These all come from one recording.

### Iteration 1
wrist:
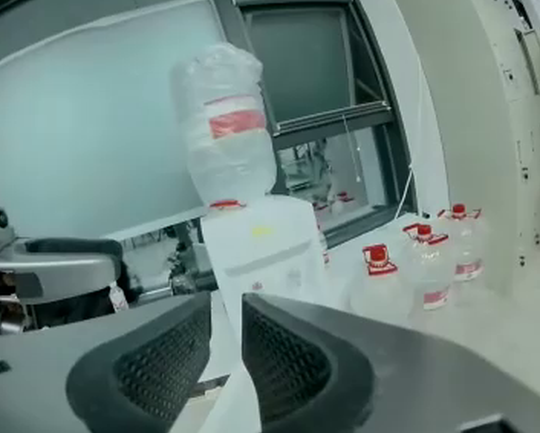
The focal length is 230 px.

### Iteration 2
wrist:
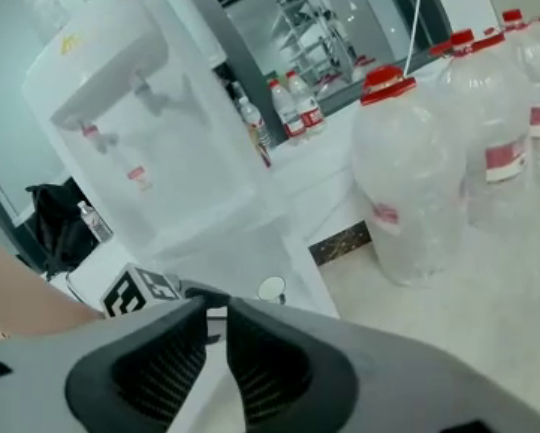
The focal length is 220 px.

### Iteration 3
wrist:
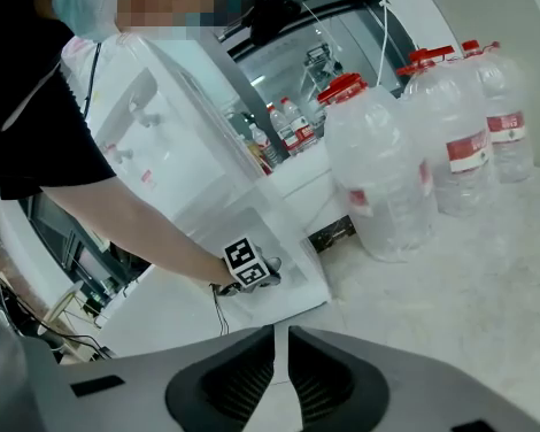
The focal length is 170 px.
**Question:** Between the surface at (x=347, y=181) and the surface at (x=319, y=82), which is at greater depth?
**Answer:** The surface at (x=319, y=82).

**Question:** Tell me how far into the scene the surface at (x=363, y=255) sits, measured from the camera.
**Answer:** 54.7 cm.

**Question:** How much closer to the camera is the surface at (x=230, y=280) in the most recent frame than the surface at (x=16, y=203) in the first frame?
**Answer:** 52.5 cm.

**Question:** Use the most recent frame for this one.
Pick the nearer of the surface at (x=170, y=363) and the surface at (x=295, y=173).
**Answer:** The surface at (x=170, y=363).

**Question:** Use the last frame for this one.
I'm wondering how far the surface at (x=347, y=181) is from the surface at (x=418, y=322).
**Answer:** 38.8 cm.

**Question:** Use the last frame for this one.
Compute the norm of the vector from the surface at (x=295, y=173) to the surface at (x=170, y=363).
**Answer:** 63.0 cm.

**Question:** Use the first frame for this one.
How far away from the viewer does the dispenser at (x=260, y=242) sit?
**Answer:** 62.7 cm.

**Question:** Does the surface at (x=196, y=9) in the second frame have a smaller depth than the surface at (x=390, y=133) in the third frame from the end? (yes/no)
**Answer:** Yes.

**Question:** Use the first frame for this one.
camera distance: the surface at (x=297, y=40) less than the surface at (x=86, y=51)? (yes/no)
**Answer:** No.

